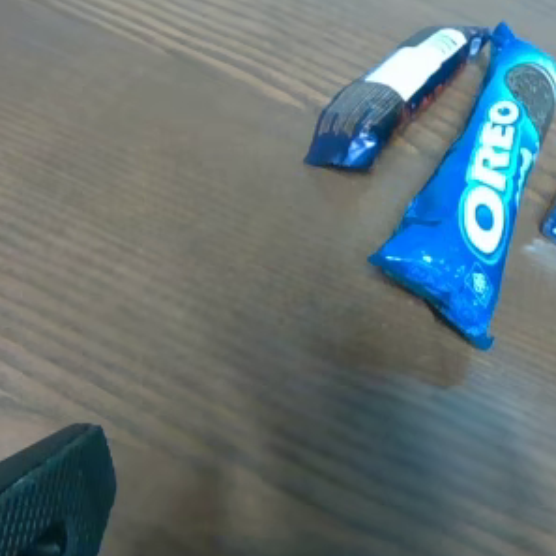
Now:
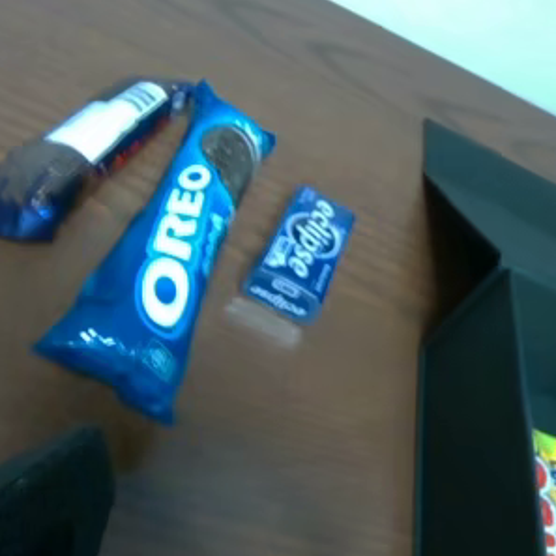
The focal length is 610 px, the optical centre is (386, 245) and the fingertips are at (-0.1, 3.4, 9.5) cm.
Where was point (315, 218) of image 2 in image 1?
out of view
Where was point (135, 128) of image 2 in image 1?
[440, 71]
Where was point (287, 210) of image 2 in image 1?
out of view
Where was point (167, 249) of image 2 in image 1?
[484, 179]
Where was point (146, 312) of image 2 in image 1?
[468, 236]
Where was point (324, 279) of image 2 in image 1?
out of view
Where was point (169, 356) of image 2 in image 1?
[488, 282]
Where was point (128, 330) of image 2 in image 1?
[453, 251]
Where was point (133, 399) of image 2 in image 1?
[453, 320]
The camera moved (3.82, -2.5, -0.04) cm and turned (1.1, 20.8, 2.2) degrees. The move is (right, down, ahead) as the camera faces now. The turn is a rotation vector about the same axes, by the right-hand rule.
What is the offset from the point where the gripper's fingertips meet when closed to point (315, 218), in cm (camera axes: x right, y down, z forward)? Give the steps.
Same point in image 1: out of view, so can't triangulate
Estimated depth ≈ 33.5 cm
Right of the camera = (x − centre x) × depth ÷ focal length = (315 − 386) × 33.5 ÷ 610 = -3.9 cm
Down from the camera = (y − centre y) × depth ÷ focal length = (218 − 245) × 33.5 ÷ 610 = -1.5 cm
From the fingertips = (right, down, depth) − fingertips = (-3.9, -1.5, 33.5) − (-0.1, 3.4, 9.5) = (-3.8, -4.9, 24.0) cm
Would closing now pinch that exact spot? no
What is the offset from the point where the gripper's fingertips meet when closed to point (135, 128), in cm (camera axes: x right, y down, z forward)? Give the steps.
Same point in image 1: (440, 71)
Lens distortion: small
Without the rotation = (440, 71) rotated by (-1.1, -20.8, -2.2) degrees = (208, 80)
Disparity in x = 208 − 135 = 73 px
Pixels from centre = 208 − 386 = -178 px
Depth = (focal length × move right − pixels from centre × move ahead) ÷ disparity = (610 × 3.82 − (-178) × (-0.04)) ÷ 73 = (2330.2 − 7.12) ÷ 73 = 2323.08 ÷ 73 = 31.8 cm
Right of the camera ≈ -13.2 cm
Down from the camera ≈ -6.2 cm
From the fingertips = (right, down, depth) − fingertips = (-13.2, -6.2, 31.8) − (-0.1, 3.4, 9.5) = (-13.1, -9.6, 22.3) cm
Would closing now pinch that exact spot? no
